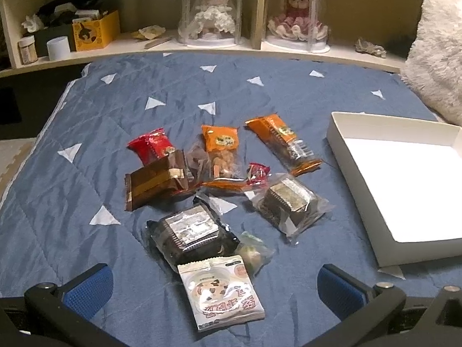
[request] Could you tell me how far apart the cookie pack at 221,292 and the bed at 50,215 really are?
[reply] Roughly 0.232 m.
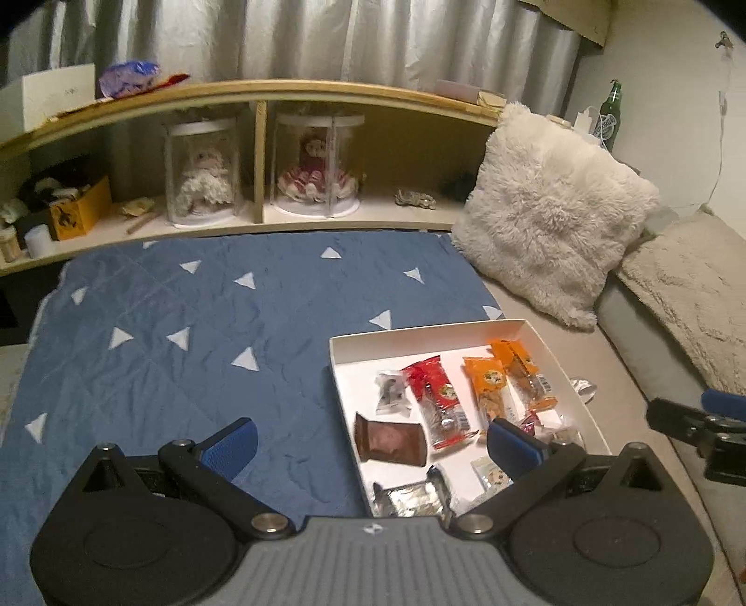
[request] Could you tell me how far apart the brown pack at 390,438 and the wooden shelf at 280,219 really are?
[reply] Roughly 0.496 m.
